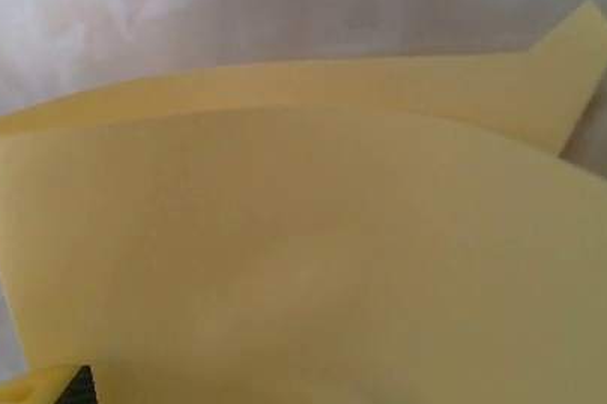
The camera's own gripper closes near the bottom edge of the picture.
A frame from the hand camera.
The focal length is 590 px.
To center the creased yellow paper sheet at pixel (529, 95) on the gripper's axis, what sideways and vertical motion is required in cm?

3.3 centimetres to the right / 5.0 centimetres up

